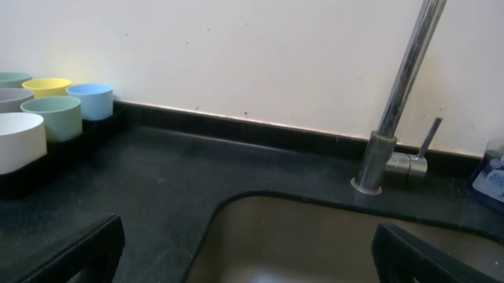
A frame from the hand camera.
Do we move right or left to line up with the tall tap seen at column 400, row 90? right
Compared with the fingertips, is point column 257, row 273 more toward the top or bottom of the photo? bottom
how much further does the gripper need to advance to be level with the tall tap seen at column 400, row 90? 26.5cm
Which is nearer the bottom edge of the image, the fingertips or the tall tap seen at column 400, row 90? the fingertips
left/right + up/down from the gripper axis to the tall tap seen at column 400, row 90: right: 19.4cm / down: 2.5cm
